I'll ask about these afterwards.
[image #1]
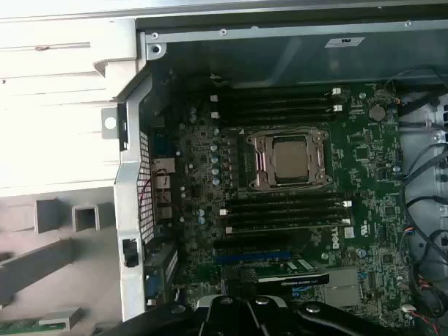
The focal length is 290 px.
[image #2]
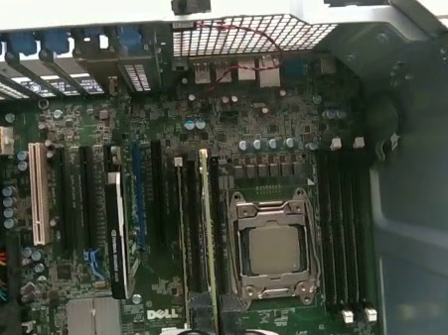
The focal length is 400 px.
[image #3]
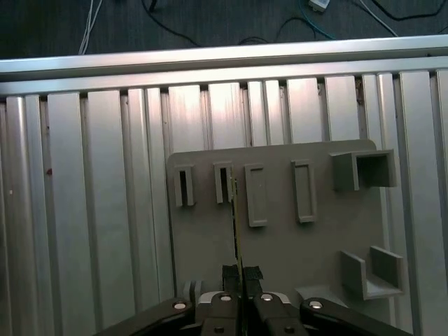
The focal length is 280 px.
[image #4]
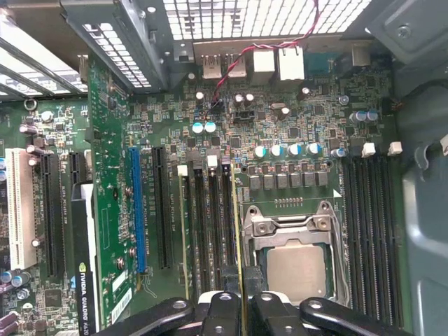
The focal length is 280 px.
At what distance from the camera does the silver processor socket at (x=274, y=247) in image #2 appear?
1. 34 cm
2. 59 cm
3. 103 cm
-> 1
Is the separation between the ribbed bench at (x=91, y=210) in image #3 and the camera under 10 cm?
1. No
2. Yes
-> 1
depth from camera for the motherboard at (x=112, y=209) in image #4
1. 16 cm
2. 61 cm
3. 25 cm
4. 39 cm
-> 1
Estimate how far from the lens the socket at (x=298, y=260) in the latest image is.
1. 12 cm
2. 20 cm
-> 2
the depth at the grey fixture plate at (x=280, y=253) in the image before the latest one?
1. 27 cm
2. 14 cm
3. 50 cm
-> 1
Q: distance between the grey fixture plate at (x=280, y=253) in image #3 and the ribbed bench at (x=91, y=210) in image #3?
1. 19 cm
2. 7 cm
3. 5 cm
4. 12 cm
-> 1
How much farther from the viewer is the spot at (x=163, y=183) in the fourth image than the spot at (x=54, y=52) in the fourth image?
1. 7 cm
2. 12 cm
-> 1
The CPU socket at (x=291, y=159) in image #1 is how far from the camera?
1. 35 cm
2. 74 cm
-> 1
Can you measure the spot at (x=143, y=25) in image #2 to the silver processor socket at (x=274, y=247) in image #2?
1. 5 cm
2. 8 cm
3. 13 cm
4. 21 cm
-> 4
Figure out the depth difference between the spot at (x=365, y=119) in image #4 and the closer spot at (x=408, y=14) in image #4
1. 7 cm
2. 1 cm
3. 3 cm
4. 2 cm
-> 1
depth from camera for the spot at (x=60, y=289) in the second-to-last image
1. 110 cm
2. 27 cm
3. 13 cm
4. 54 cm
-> 2
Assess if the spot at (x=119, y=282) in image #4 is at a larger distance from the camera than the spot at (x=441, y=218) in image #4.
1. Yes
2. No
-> 2
